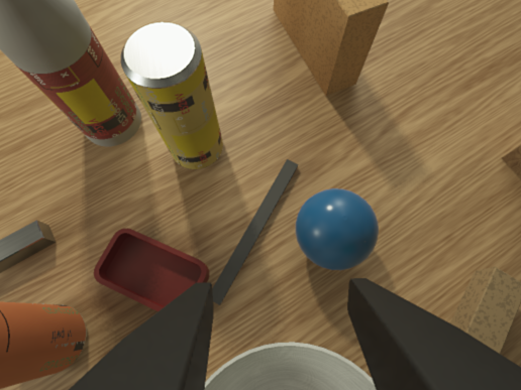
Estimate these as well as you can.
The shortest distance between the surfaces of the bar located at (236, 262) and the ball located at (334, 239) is 0.030 metres.
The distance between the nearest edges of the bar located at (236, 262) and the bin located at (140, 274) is 0.007 metres.
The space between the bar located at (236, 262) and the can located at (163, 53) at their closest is 0.060 metres.
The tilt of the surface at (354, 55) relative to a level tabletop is 90°.
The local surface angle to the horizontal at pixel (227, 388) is 63°.
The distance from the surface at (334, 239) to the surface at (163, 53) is 0.172 metres.
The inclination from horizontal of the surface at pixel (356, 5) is 0°.
